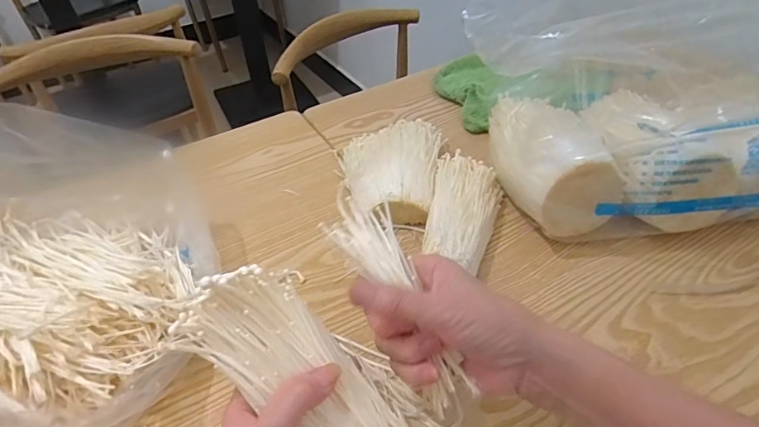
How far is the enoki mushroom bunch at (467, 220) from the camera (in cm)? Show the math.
Edges: (475, 159), (448, 258)
Actual span ≈ 10.0 cm
Span in pixels = √((475 − 448)² + (258 − 159)²) = 103 px
Focal length ≈ 470 px
Depth = focal length × actual span / span in pixels = 470 × 10.0 / 103 = 45.6 cm
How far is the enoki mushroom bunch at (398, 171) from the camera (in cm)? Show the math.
Edges: (400, 119), (399, 223)
Actual span ≈ 11.5 cm
Span in pixels = √((400 − 399)² + (223 − 119)²) = 104 px
Depth = focal length × actual span / span in pixels = 470 × 11.5 / 104 = 52.0 cm
